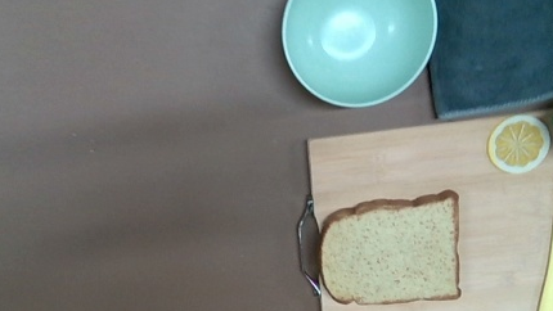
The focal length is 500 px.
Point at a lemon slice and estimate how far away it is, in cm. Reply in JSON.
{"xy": [520, 140], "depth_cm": 48.7}
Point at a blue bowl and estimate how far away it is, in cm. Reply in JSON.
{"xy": [360, 25], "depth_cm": 46.9}
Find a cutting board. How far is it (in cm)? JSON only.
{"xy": [403, 163], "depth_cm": 50.4}
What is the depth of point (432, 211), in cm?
49.9
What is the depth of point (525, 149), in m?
0.490
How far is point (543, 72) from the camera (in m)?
0.480
